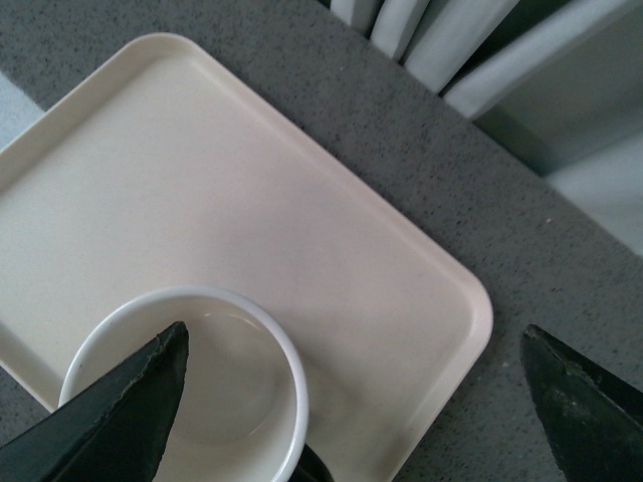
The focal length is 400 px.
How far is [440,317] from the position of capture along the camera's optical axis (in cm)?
26.2

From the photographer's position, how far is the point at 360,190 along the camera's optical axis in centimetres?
27.2

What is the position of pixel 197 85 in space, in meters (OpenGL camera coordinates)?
(-0.087, 0.112, -0.277)

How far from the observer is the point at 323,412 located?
0.241 metres

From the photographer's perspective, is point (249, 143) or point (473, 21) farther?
point (249, 143)

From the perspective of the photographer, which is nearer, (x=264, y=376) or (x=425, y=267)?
(x=264, y=376)

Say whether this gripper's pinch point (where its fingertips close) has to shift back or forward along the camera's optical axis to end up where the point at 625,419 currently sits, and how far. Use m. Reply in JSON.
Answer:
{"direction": "back", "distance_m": 0.031}

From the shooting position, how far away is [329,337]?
251 millimetres

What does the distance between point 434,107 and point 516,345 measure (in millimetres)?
180

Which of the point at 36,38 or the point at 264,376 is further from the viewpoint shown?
the point at 36,38

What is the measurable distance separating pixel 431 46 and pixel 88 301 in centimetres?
27.8

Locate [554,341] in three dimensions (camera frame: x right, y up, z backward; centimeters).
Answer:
(5.3, -2.2, -9.0)

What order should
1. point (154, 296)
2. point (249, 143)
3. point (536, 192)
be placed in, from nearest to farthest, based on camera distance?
point (154, 296) < point (249, 143) < point (536, 192)

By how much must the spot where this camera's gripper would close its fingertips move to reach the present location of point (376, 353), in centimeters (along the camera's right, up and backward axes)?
(2.7, -4.6, -15.3)

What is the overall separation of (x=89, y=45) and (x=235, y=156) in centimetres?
13.1

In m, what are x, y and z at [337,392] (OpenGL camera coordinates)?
(0.009, -0.090, -0.245)

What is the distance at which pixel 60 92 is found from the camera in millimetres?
268

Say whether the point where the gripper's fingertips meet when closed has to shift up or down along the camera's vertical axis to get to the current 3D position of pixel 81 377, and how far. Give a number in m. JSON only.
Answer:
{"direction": "down", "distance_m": 0.028}

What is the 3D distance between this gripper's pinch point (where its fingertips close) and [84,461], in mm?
60

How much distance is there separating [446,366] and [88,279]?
22.9cm

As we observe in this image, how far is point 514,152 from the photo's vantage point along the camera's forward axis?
1.005ft

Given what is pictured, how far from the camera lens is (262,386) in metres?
0.240

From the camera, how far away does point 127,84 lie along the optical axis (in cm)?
27.1

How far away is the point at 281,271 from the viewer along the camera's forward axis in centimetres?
25.7

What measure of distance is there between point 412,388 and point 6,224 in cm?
27.1

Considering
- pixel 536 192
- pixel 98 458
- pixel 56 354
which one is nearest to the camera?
pixel 98 458

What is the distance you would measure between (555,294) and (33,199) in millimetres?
352
